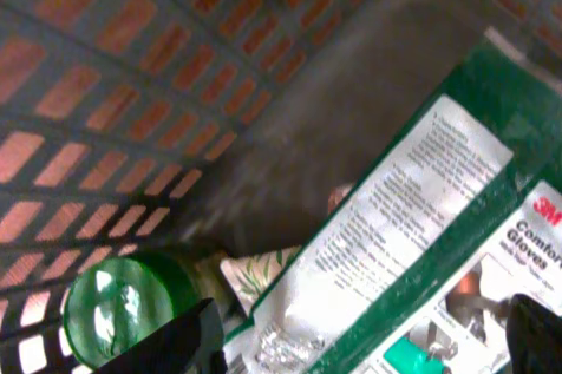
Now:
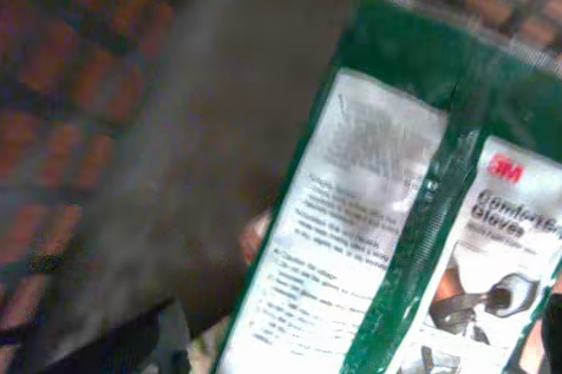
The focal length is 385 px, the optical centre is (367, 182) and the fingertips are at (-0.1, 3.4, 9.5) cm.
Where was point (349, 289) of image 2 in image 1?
[391, 254]
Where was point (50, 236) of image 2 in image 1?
[211, 149]
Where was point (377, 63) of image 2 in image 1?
[472, 97]
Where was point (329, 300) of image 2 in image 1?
[375, 256]
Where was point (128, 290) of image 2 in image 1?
[243, 205]
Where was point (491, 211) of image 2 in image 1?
[523, 239]
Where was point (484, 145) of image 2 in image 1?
[535, 186]
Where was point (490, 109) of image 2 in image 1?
[552, 159]
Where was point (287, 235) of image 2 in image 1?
[362, 199]
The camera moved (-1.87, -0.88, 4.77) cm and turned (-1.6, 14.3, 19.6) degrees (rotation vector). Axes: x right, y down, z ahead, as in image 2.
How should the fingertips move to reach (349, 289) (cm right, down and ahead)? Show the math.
Match in image 1: (391, 254)
Lens distortion: small
Without the rotation = (391, 254) rotated by (1.6, -14.3, -19.6) degrees = (317, 248)
Parallax in y = 248 - 289 = -41 px
Pixels from centre = 248 - 182 = 66 px
Depth = (focal length · move down - pixels from centre · move ahead) / parallax = (385 · (-0.88) - 66 · 4.77) / (-41) = (-338.8 - 314.82) / (-41) = -653.62 / (-41) = 15.9 cm
Right of the camera = (x - centre x) · depth / focal length = (349 - 367) · 15.9 / 385 = -0.7 cm
Down from the camera = (y - centre y) · depth / focal length = (289 - 182) · 15.9 / 385 = 4.4 cm
Offset = (right, down, depth) - fingertips = (-0.7, 4.4, 15.9) - (-0.1, 3.4, 9.5) = (-0.6, 1.0, 6.4) cm
Would the fingertips close on that exact spot? no
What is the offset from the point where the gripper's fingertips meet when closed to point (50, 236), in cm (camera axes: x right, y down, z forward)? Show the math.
Match in image 1: (211, 149)
Lens distortion: small, but the point shifts too little to triangulate reliably
Depth ≈ 17.8 cm
Right of the camera ≈ -14.9 cm
Down from the camera ≈ 2.5 cm
Offset = (right, down, depth) - fingertips = (-14.9, 2.5, 17.8) - (-0.1, 3.4, 9.5) = (-14.8, -0.9, 8.3) cm
Would the fingertips close on that exact spot? no
